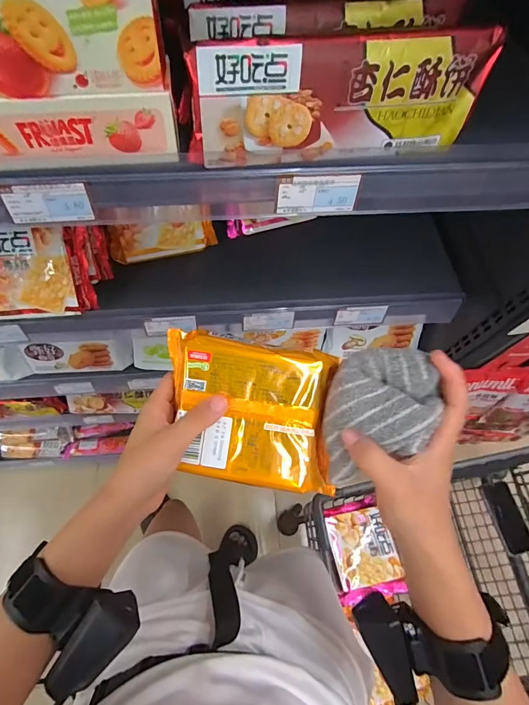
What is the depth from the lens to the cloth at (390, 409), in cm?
27.0
